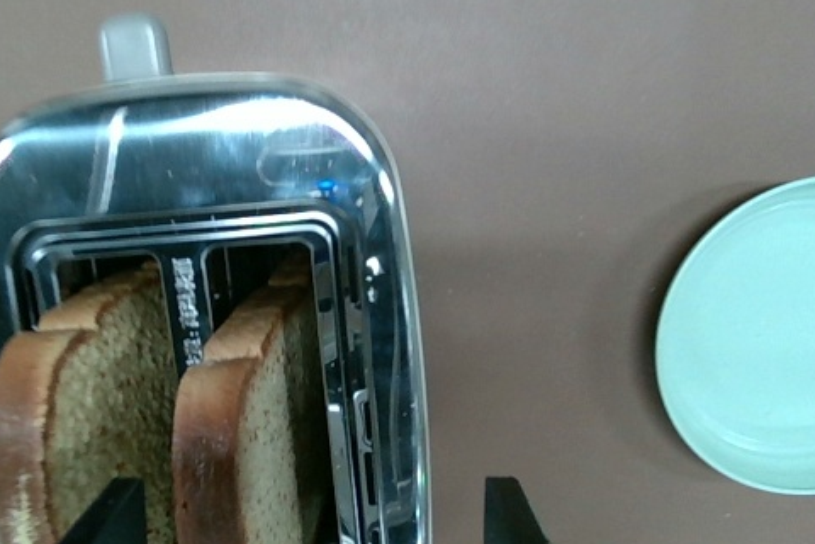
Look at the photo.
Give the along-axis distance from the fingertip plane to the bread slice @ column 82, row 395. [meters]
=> approx. 0.041 m
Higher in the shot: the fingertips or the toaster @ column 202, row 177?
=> the toaster @ column 202, row 177
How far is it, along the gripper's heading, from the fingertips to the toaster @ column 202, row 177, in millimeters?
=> approx. 59 mm
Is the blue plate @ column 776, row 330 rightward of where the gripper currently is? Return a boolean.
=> true
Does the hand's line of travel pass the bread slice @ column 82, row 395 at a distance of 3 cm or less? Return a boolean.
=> false
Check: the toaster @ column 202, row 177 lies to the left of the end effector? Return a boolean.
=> true
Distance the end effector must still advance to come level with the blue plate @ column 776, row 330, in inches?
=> approx. 9.5 in
